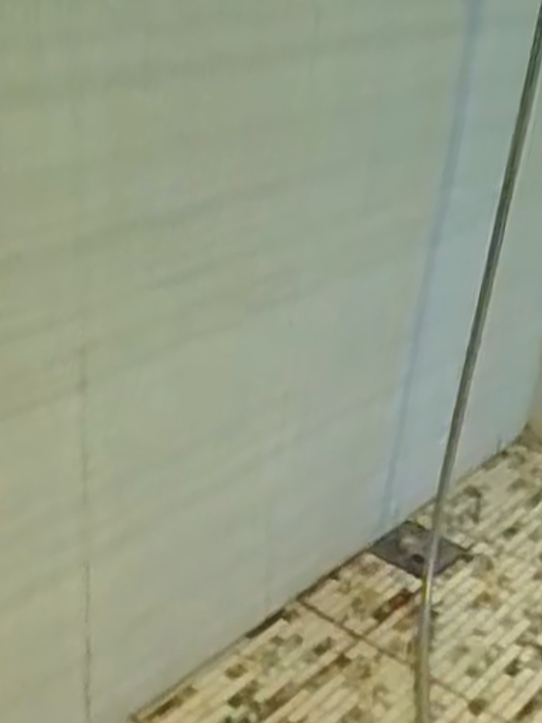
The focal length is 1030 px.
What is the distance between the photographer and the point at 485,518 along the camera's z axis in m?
1.534

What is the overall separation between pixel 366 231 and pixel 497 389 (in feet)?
1.839

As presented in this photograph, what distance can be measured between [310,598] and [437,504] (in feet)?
1.000

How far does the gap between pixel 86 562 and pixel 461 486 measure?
2.416 feet

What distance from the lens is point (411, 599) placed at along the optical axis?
4.441 feet

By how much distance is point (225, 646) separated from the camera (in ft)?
4.099

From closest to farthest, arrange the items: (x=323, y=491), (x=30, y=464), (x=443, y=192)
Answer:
(x=30, y=464) < (x=443, y=192) < (x=323, y=491)

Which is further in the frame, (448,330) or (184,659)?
(448,330)

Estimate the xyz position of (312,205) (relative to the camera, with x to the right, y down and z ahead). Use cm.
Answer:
(4.2, -15.9, 107.2)

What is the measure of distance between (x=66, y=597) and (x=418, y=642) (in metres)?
0.479

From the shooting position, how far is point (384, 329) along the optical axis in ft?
4.124

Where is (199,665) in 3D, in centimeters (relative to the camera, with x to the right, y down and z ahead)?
(-8.5, 36.4, 121.2)

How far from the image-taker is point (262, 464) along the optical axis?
1206 mm

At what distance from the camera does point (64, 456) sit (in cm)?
91.9

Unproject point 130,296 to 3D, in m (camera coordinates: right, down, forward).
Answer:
(-0.126, -0.058, 0.919)

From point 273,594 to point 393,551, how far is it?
226 mm

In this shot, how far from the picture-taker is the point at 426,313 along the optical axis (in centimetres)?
132.2

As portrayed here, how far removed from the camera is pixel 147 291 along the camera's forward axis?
936mm

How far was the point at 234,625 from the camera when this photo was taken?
1.266 meters

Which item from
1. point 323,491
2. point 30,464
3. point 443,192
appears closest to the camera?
point 30,464

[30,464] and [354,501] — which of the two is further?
[354,501]

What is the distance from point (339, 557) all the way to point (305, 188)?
0.556 m
